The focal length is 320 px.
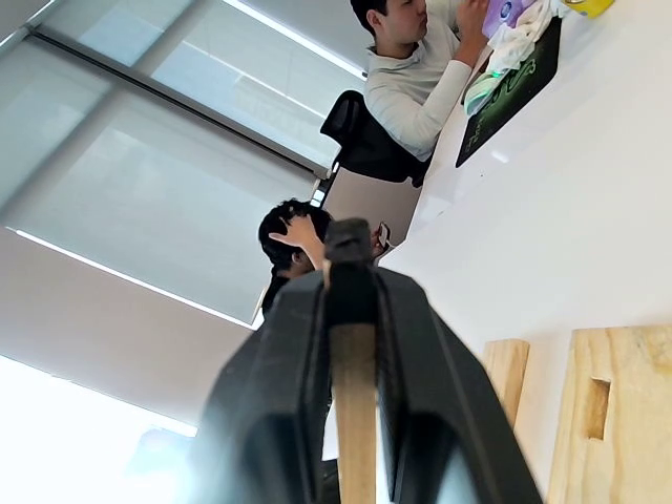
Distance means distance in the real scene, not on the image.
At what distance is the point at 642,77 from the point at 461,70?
0.682 metres

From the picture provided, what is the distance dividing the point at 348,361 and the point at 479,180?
552mm

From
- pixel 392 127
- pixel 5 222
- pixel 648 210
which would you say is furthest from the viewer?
pixel 5 222

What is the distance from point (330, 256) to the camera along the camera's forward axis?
84 millimetres

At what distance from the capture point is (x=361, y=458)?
101mm

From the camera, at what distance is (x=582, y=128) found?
0.356 meters

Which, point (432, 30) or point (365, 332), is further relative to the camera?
point (432, 30)

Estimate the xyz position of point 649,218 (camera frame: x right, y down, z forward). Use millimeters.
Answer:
(230, -36, 237)

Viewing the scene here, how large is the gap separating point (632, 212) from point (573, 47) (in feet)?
1.150

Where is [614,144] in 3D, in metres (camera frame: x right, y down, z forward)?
(0.257, -0.115, 0.300)

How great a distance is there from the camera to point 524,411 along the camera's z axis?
0.265 metres

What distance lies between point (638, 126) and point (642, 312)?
181mm

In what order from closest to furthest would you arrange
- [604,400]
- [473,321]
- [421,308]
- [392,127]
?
[421,308]
[604,400]
[473,321]
[392,127]

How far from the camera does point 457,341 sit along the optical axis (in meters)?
0.068

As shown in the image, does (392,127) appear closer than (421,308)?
No

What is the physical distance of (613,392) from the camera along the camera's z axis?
18.5 cm

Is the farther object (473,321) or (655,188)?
(473,321)

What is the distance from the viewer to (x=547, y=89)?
1.540ft

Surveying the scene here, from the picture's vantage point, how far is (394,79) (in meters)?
1.079

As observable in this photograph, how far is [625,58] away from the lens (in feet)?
1.103

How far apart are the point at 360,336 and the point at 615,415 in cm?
18.9

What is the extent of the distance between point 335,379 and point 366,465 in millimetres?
36

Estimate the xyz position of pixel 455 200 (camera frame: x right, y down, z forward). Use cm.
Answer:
(21.6, -12.7, 61.1)
